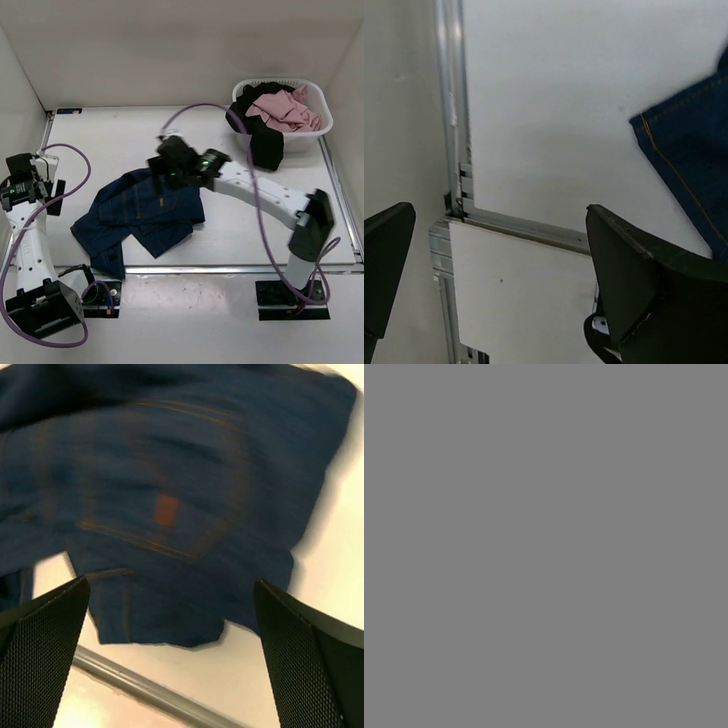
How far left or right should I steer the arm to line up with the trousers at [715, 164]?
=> Right 0.169m
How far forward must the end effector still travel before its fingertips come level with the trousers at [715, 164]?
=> Around 0.083m
